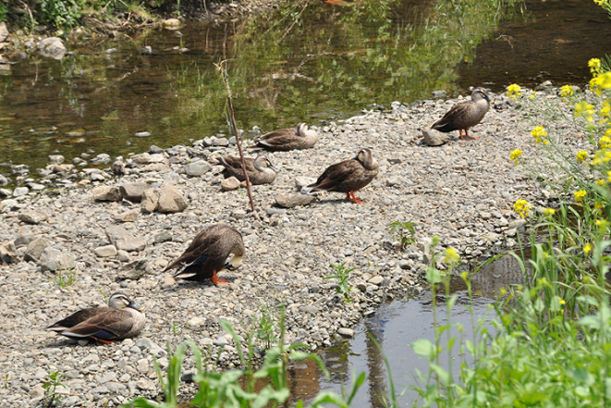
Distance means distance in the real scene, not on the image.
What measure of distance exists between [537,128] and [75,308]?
463 centimetres

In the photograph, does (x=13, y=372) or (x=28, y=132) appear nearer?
(x=13, y=372)

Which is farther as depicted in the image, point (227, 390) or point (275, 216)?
point (275, 216)

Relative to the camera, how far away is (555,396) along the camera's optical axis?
184 inches

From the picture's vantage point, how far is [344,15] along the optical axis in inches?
1593

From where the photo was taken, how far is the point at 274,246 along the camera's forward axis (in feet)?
44.4

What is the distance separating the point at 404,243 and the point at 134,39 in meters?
24.4

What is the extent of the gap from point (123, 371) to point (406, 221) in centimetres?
564

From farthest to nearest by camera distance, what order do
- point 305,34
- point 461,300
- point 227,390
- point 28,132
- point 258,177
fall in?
1. point 305,34
2. point 28,132
3. point 258,177
4. point 461,300
5. point 227,390

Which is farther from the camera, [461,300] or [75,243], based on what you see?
[75,243]

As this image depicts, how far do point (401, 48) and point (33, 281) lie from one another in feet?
68.7

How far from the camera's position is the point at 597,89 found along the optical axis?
8.48m

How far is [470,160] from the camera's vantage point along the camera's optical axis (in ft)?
57.8

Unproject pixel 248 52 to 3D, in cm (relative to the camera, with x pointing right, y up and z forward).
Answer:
(-154, 406, 3256)

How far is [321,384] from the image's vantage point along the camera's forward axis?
30.7 ft

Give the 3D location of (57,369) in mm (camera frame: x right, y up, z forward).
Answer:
(-1972, -1310, 9617)

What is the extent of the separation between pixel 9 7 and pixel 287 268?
83.0 ft

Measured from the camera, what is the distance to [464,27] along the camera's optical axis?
115 feet

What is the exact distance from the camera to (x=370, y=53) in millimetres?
31281

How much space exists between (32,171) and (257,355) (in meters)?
9.71

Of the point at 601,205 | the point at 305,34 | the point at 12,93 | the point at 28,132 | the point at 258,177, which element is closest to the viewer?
the point at 601,205

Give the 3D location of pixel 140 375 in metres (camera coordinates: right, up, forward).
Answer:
(-1.31, -1.36, 9.66)

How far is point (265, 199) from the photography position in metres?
15.9
